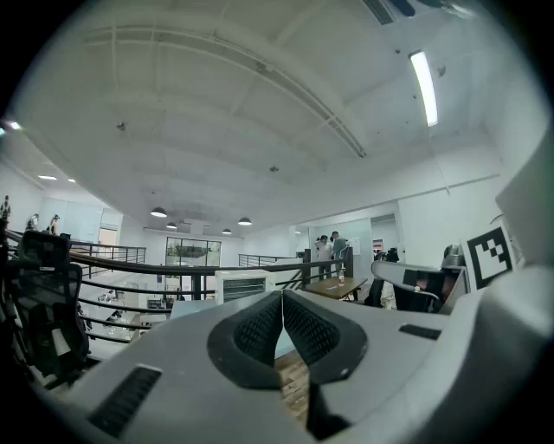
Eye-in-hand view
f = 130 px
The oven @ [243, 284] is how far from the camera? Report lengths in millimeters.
Around 844mm.
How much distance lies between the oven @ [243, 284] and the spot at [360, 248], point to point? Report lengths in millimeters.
Around 4709mm.
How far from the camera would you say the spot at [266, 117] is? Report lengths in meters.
Around 2.086m.
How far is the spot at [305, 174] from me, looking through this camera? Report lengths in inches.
Around 155.0in.
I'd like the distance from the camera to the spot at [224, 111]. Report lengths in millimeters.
Around 1869mm.
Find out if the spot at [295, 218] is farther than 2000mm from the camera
Yep.
